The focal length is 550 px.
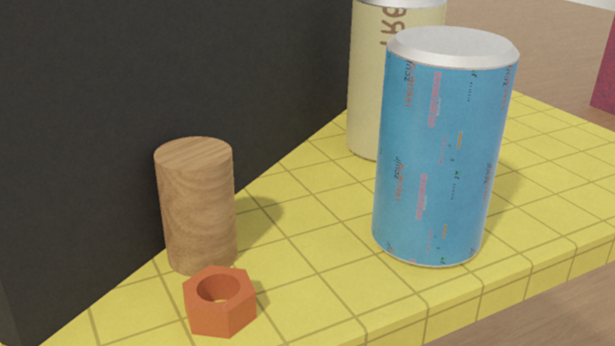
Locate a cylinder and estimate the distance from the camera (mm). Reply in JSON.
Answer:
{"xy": [197, 203], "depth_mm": 279}

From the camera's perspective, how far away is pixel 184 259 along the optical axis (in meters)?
0.296

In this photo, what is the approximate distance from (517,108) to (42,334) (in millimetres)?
445

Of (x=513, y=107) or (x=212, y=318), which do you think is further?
(x=513, y=107)

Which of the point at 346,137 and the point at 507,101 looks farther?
the point at 346,137

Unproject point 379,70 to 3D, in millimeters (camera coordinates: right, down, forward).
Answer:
(50, -72, 386)

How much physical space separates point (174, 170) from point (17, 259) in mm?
77

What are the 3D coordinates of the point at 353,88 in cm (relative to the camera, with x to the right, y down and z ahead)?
(3.4, -6.2, 40.9)

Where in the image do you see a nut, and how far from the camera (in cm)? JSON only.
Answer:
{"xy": [221, 313], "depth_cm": 25.3}

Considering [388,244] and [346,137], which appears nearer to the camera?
[388,244]

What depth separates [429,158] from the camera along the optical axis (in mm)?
275

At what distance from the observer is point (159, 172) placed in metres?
0.277

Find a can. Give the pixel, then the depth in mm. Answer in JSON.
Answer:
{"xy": [439, 141], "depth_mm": 269}

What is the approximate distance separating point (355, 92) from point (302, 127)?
2.33 inches

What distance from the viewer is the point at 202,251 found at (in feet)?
0.961

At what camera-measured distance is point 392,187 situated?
0.970 feet

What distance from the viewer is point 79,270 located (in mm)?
267

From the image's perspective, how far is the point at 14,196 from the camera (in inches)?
8.90

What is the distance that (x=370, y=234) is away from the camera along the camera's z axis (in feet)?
1.111

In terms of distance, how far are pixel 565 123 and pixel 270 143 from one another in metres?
0.280
